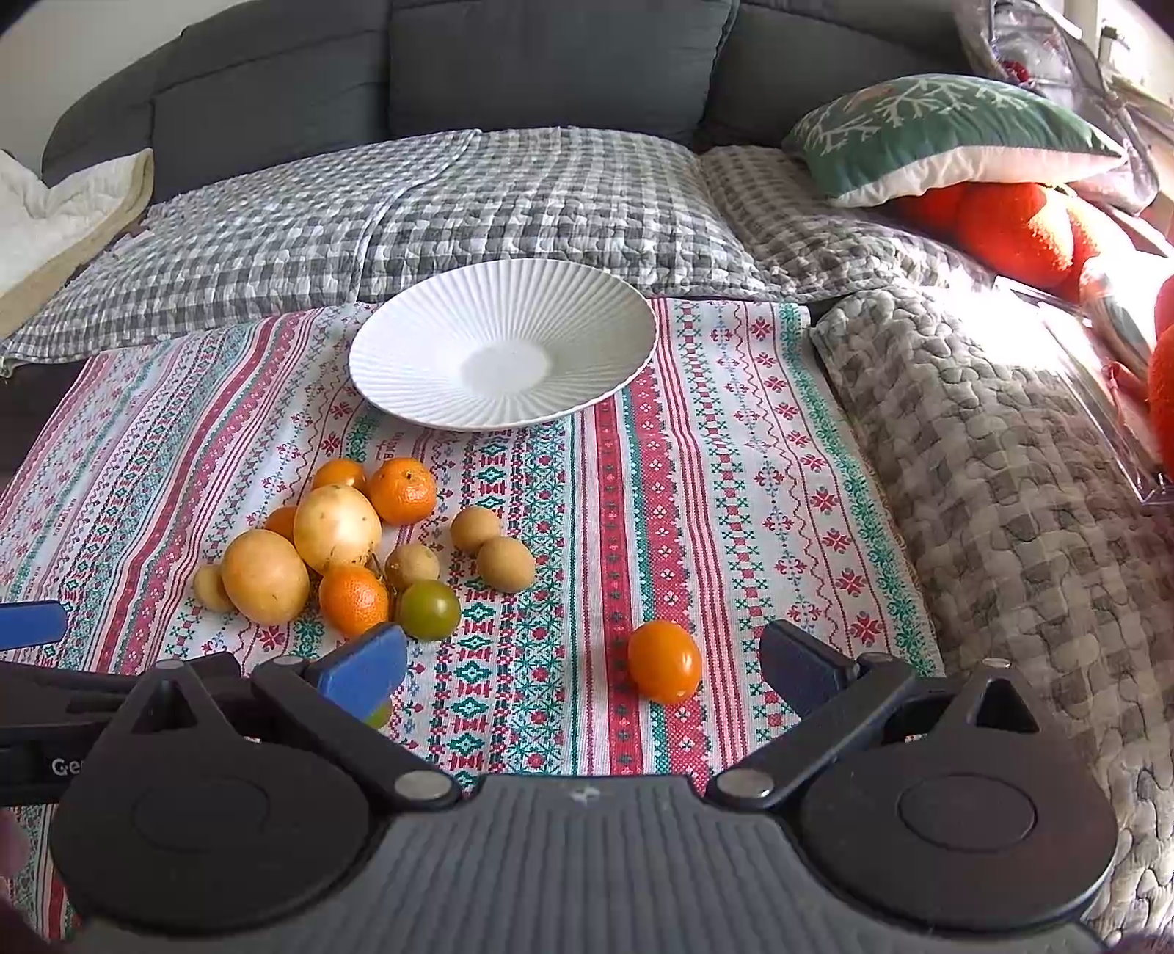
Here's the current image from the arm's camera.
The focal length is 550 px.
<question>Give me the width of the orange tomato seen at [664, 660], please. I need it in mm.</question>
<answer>32 millimeters</answer>
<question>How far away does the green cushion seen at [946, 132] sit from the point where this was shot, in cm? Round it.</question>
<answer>34 centimeters</answer>
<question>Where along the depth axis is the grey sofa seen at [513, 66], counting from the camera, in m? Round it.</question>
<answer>0.67 meters</answer>
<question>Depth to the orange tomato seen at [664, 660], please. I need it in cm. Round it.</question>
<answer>22 centimeters</answer>
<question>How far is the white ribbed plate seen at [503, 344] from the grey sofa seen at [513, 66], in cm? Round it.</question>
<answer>64 centimeters</answer>
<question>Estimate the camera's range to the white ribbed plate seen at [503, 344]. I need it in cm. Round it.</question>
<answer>40 centimeters</answer>
